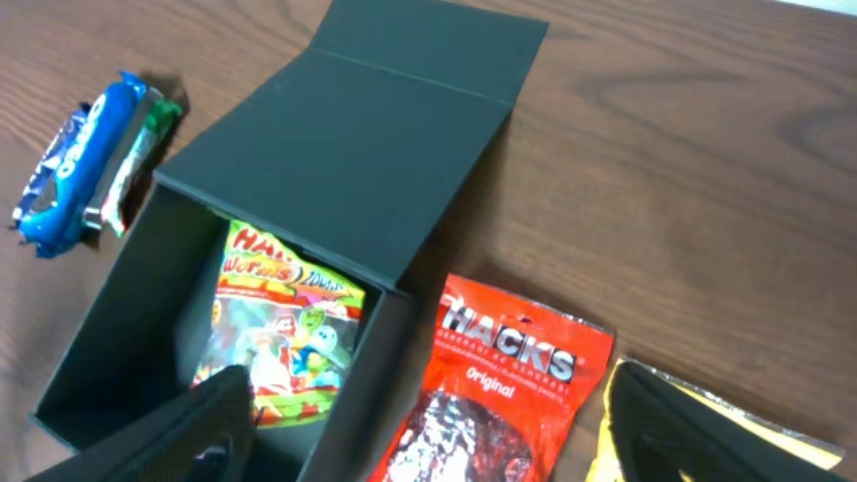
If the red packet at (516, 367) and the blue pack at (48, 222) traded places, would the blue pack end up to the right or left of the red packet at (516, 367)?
right
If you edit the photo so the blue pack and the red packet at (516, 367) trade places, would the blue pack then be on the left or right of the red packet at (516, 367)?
right
